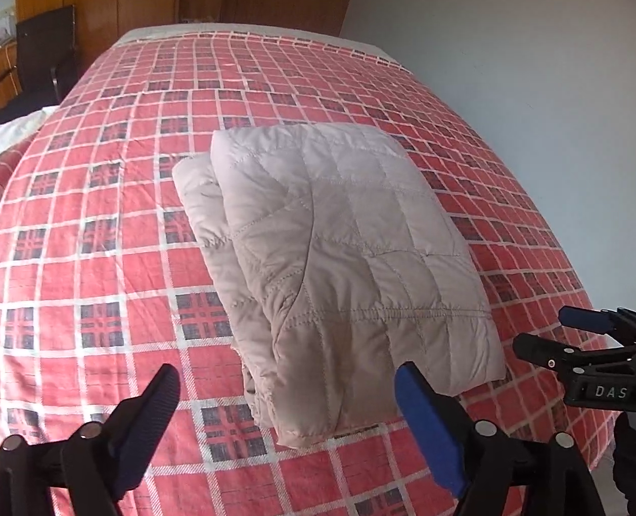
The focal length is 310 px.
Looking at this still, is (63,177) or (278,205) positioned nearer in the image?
(278,205)

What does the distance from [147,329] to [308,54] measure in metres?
0.824

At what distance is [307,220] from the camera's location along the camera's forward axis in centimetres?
22.3

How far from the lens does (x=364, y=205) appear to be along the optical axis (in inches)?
9.88

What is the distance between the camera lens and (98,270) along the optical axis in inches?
9.47

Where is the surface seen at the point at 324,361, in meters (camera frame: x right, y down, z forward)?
(0.004, 0.058, 0.168)

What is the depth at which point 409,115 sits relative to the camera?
0.627 metres

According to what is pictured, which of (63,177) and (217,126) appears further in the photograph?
(217,126)

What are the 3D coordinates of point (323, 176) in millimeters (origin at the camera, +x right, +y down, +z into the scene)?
(6, -68, 254)

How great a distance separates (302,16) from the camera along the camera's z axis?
205.7 centimetres

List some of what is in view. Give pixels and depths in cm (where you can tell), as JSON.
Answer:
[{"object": "white wall", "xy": [540, 63]}, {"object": "beige quilted jacket", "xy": [337, 266], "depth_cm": 20.8}, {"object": "black chair", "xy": [44, 54]}, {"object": "red plaid bedspread", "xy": [84, 251], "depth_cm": 24.6}]

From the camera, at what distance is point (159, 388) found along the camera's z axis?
8.5 cm

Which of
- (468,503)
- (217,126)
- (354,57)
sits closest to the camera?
(468,503)

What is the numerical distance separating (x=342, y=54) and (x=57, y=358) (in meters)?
1.018

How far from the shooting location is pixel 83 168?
12.08 inches

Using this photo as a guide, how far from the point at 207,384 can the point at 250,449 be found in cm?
6.1

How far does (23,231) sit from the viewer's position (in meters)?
0.232

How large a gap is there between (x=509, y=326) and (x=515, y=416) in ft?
0.378
